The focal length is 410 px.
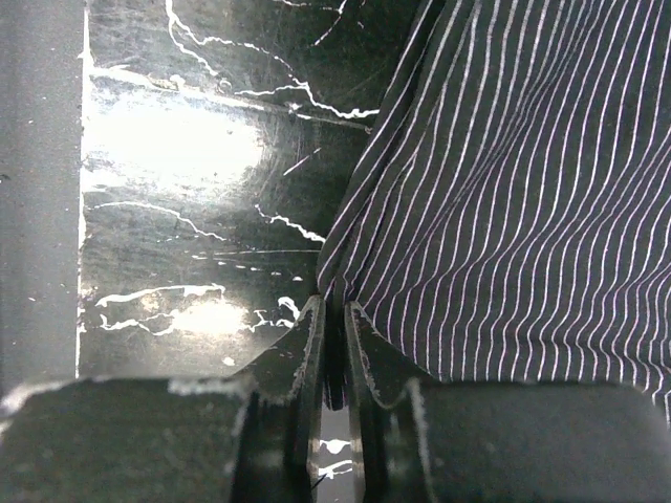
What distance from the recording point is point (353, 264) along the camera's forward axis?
0.477ft

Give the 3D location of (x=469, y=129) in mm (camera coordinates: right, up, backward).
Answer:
(43, 42, -134)

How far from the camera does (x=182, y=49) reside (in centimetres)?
12.2

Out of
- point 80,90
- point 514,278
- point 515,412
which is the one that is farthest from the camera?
point 514,278

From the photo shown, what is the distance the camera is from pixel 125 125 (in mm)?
126

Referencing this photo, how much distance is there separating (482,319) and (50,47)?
16.9 cm

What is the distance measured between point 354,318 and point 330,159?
53 mm

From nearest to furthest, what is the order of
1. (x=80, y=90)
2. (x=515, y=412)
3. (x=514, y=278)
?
(x=515, y=412) < (x=80, y=90) < (x=514, y=278)

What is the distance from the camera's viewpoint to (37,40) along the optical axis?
0.387ft

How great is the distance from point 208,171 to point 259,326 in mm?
58

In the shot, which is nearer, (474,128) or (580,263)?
(474,128)

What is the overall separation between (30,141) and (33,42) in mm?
29

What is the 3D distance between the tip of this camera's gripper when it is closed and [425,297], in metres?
0.034

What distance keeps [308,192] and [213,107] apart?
0.040 m

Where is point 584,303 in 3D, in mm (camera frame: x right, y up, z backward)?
(97, -19, -161)

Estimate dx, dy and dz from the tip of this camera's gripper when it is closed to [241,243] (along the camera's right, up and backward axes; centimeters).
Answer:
(-3.2, 2.4, 0.8)

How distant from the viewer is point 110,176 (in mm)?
130

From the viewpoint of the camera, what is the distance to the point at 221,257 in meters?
0.142

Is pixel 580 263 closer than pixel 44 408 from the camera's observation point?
No

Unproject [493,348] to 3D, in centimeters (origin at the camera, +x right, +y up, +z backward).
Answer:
(6.2, -3.7, -16.4)

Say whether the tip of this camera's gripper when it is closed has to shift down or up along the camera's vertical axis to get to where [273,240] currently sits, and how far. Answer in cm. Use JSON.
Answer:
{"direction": "up", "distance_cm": 2.5}

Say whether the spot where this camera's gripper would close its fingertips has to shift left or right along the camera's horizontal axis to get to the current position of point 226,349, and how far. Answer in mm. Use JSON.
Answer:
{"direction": "left", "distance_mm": 40}

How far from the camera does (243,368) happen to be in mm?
84

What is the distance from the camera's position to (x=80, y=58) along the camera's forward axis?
0.120 metres

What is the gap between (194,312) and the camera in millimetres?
147

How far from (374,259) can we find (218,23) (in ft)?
0.291
